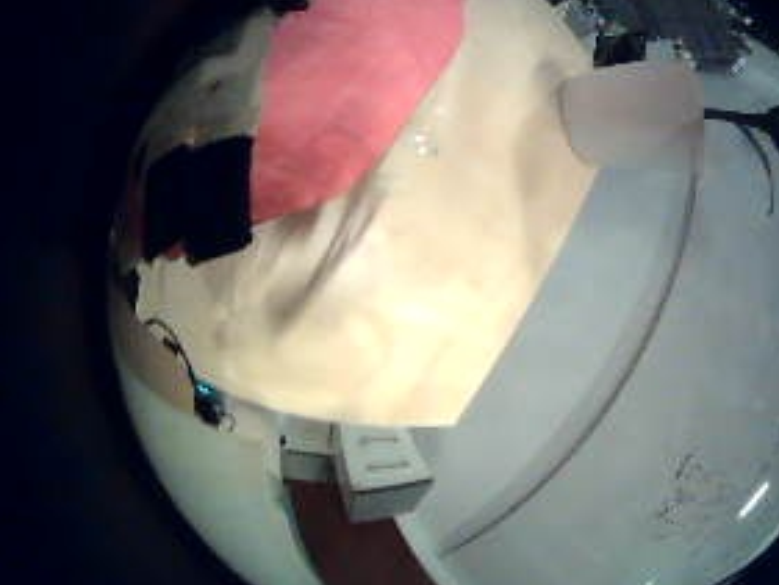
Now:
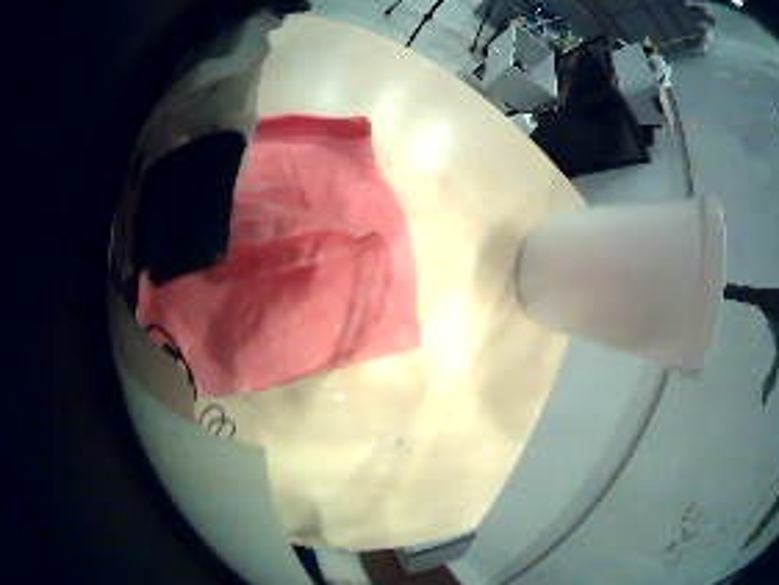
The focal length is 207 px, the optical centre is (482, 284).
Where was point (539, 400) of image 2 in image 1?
[559, 232]
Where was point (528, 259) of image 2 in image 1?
[570, 82]
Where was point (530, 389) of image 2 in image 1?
[556, 207]
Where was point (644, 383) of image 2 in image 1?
[641, 309]
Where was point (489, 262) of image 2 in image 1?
[544, 71]
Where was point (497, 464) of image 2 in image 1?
[508, 294]
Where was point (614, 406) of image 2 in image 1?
[608, 329]
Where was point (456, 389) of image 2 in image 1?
[503, 136]
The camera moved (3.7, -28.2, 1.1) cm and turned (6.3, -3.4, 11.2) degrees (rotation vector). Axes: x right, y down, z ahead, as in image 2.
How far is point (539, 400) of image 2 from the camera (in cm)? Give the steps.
Same point in image 1: (559, 232)
Lens distortion: too large to triangulate
Depth ≈ 32.8 cm
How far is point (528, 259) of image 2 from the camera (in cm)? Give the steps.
Same point in image 1: (570, 82)
Lens distortion: too large to triangulate
Depth ≈ 23.9 cm
